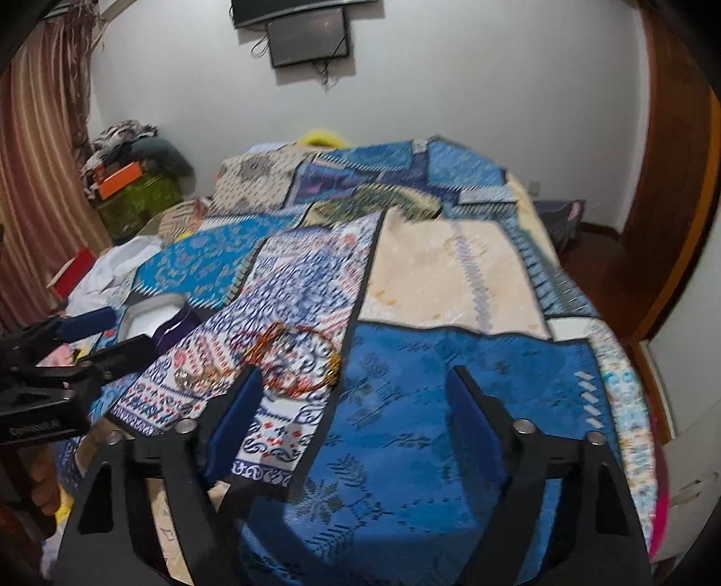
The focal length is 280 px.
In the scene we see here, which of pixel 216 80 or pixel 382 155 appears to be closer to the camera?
pixel 382 155

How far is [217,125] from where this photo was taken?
1272mm

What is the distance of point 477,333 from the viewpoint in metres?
0.19

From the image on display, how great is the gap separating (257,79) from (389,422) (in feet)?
5.36

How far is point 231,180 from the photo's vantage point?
0.63 m

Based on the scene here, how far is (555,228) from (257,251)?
4.783 ft

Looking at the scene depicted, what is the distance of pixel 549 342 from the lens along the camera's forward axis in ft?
0.60

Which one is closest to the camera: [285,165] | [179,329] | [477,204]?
[179,329]

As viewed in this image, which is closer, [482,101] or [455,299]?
[455,299]

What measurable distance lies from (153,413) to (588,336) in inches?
13.87

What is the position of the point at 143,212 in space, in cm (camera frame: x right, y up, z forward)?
(-102.8, 42.3, 104.6)

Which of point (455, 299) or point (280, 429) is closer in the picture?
point (280, 429)

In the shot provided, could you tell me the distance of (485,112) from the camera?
1.08 meters

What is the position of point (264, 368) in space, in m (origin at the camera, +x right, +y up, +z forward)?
(-0.059, -0.048, 0.180)

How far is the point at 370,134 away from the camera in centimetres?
127.9

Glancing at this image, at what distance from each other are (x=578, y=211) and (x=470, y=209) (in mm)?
1154

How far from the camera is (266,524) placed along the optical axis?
8.4 centimetres

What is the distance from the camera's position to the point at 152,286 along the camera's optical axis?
1.053 ft

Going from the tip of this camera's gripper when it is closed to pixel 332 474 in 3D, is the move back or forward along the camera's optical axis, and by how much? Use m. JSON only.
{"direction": "back", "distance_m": 0.022}

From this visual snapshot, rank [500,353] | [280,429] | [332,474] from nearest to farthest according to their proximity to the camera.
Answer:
[332,474]
[280,429]
[500,353]

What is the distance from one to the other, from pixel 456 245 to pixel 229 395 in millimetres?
291

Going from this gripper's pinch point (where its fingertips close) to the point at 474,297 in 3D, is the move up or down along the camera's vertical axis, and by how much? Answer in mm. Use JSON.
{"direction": "up", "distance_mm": 37}

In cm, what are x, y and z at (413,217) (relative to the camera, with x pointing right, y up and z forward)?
(8.9, 11.6, 38.1)

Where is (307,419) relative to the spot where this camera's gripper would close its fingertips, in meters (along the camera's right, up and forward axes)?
(-0.026, -0.032, 0.017)

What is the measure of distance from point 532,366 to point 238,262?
0.34 meters

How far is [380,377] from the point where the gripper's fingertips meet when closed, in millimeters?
41

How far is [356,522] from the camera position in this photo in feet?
0.29
